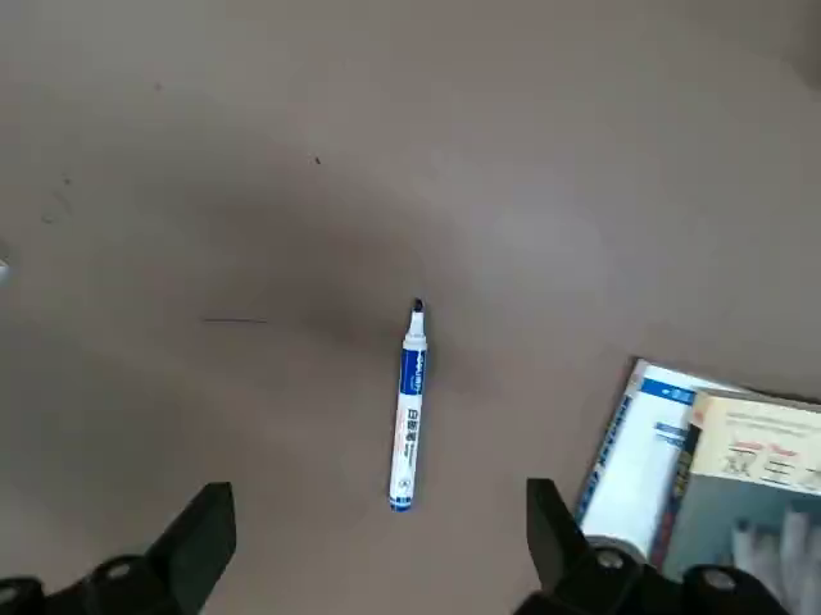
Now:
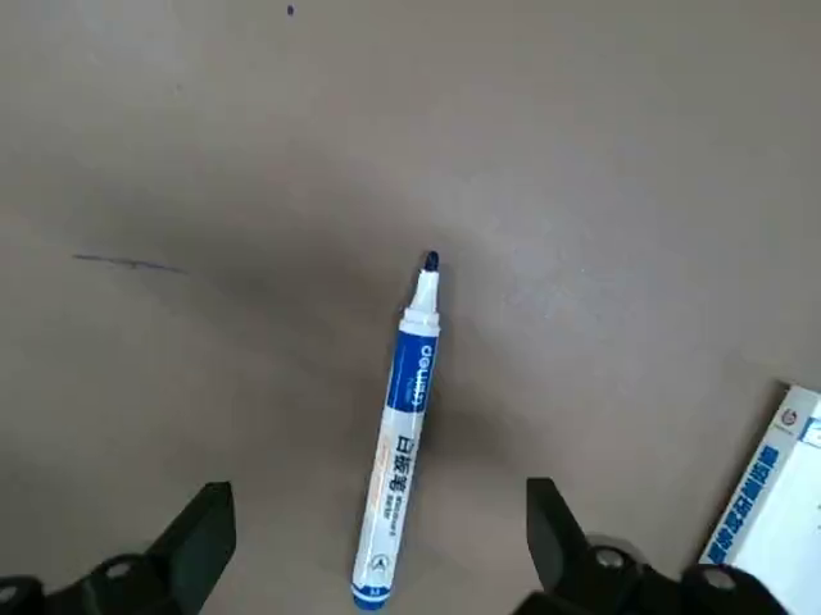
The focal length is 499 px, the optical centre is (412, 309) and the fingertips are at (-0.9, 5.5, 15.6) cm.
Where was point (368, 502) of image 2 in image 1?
[394, 449]
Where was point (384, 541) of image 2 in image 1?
[405, 470]
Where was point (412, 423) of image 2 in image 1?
[416, 401]
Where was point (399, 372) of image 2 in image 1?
[405, 372]
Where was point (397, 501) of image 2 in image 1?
[411, 447]
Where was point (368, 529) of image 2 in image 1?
[396, 464]
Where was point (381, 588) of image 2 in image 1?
[407, 498]
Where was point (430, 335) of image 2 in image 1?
[421, 349]
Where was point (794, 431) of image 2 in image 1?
[638, 385]
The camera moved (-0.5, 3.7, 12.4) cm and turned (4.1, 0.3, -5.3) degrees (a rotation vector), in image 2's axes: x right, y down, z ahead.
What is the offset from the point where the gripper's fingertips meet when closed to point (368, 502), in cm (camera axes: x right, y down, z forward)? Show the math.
Same point in image 1: (394, 449)
Lens distortion: small, but the shift is too small to rely on once the turn is undone
Depth by eye ≈ 18.7 cm
Right of the camera = (x − centre x) × depth ÷ focal length = (368 − 412) × 18.7 ÷ 499 = -1.6 cm
Down from the camera = (y − centre y) × depth ÷ focal length = (502 − 309) × 18.7 ÷ 499 = 7.2 cm
From the fingertips = (right, down, depth) − fingertips = (-1.6, 7.2, 18.7) − (-0.9, 5.5, 15.6) = (-0.7, 1.7, 3.1) cm
If I closed now, would that point be between the fingertips? no
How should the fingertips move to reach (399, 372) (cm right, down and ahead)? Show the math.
Same point in image 1: (405, 372)
Lens distortion: small
With the camera's turn undone = (405, 372) rotated by (-4.1, -0.3, 5.3) degrees = (395, 408)
Parallax in y = 408 − 372 = 36 px
Pixels from centre = 408 − 309 = 99 px
Depth = (focal length × move down − pixels from centre × move ahead) ÷ parallax = (499 × 3.7 − 99 × 12.4) ÷ 36 = (1846.3 − 1227.6) ÷ 36 = 618.7 ÷ 36 = 17.2 cm
Right of the camera = (x − centre x) × depth ÷ focal length = (399 − 412) × 17.2 ÷ 499 = -0.4 cm
Down from the camera = (y − centre y) × depth ÷ focal length = (372 − 309) × 17.2 ÷ 499 = 2.2 cm
From the fingertips = (right, down, depth) − fingertips = (-0.4, 2.2, 17.2) − (-0.9, 5.5, 15.6) = (0.5, -3.3, 1.6) cm
If I closed now, would that point be between the fingertips? no
